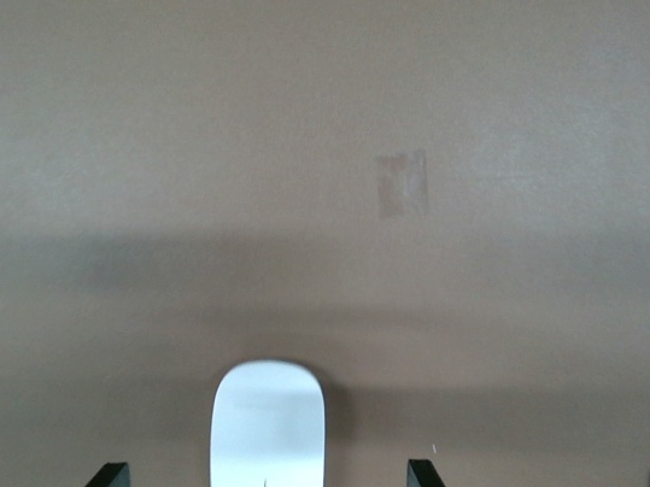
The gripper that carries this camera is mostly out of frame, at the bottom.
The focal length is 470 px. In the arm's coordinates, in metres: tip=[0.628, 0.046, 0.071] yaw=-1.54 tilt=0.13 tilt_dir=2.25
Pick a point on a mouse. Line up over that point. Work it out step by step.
Mouse: at (268, 420)
Where the gripper would land: (296, 389)
Gap right in the image: about -0.014 m
Gap up in the image: about -0.016 m
Image right, in the arm's axes = (cos(yaw), sin(yaw)) = (cos(-1.54), sin(-1.54)) = (0.031, -1.000)
Image up, in the arm's axes = (-sin(yaw), cos(yaw)) = (1.000, 0.031)
Move = gap right * image right + gap up * image up = -0.014 * (0.031, -1.000) + (-0.016) * (1.000, 0.031) = (-0.016, 0.014) m
New position = tip + move = (0.628, 0.046) + (-0.016, 0.014) = (0.612, 0.060) m
Length of the move = sqrt((-0.016)^2 + 0.014^2) = 0.021 m
Lined up before the move (within 0.02 m)? 0.021 >= 0.02, so no
